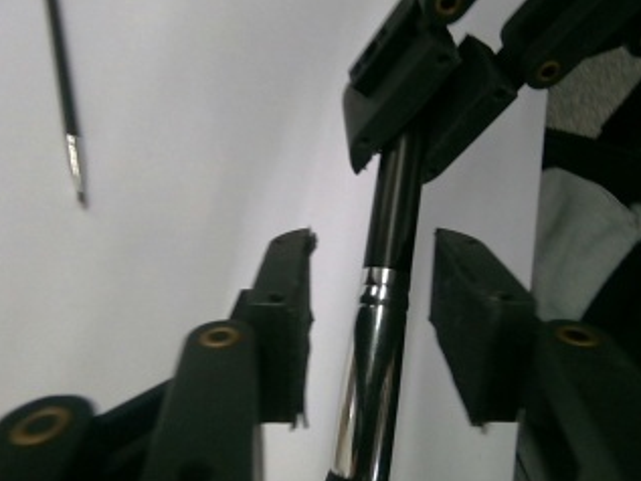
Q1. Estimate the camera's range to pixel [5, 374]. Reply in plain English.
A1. It's roughly 0.192 meters from the lens.

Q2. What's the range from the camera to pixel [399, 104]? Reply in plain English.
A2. Somewhere near 0.106 meters.

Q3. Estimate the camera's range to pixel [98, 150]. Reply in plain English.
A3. Depth: 0.219 meters.

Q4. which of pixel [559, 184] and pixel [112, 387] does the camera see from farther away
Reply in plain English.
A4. Pixel [559, 184], it's more distant.

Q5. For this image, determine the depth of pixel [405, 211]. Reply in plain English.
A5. Estimated at 0.107 meters.

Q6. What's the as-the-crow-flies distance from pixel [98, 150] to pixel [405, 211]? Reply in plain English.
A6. Around 0.177 meters.

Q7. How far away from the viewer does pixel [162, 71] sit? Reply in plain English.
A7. Somewhere near 0.232 meters.

